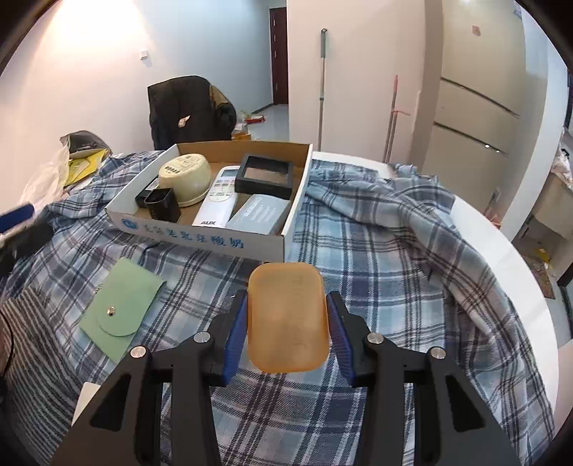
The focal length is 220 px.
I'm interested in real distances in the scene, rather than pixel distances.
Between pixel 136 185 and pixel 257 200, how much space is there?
0.616 feet

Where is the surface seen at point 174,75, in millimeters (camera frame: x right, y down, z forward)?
(-1116, -1649, 1547)

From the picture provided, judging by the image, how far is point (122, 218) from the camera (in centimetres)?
20.7

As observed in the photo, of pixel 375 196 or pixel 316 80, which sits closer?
pixel 375 196

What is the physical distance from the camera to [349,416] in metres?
0.11

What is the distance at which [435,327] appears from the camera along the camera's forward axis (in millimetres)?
143

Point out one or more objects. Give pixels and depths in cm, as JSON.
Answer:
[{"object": "black frame tray", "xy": [265, 176], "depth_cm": 26.4}, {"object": "white remote", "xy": [220, 197], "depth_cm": 24.6}, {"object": "grey flat pack", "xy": [260, 213], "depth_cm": 21.8}, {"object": "round cream tin", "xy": [184, 177], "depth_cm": 23.3}, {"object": "black cube", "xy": [163, 204], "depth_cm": 21.0}, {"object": "orange soap-like block", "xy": [288, 317], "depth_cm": 10.7}]

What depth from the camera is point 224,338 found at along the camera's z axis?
0.08 metres

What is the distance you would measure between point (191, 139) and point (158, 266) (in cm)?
137.1

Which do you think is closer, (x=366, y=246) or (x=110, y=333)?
(x=110, y=333)

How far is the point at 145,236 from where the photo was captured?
0.717 feet

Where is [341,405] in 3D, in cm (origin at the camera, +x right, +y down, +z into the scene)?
(3.7, 11.1, 11.3)

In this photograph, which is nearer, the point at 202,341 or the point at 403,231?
the point at 202,341

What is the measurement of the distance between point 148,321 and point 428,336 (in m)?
0.24

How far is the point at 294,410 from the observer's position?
112mm

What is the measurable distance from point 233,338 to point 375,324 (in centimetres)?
12.0

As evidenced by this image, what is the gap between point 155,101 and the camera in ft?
3.51

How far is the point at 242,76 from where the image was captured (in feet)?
8.61
